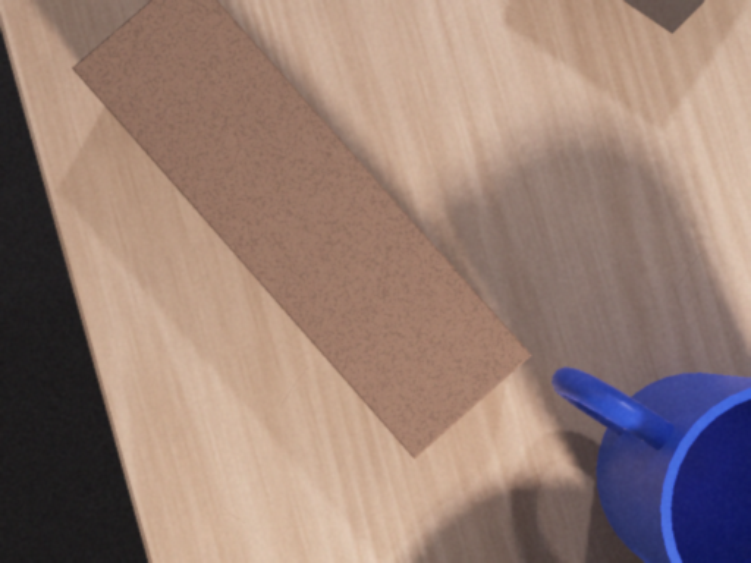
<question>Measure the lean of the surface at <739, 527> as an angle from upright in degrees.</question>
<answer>90 deg</answer>
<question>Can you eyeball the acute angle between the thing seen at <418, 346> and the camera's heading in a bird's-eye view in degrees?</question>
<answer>43 deg</answer>
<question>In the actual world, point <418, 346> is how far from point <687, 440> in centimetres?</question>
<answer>9.6 centimeters</answer>
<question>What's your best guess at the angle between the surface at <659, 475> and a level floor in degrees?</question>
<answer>89 deg</answer>
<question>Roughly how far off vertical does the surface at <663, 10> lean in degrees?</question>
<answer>0 deg</answer>
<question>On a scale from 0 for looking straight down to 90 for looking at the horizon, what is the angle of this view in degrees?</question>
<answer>3 deg</answer>
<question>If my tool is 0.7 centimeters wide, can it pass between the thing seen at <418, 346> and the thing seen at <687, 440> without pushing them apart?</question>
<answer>yes</answer>
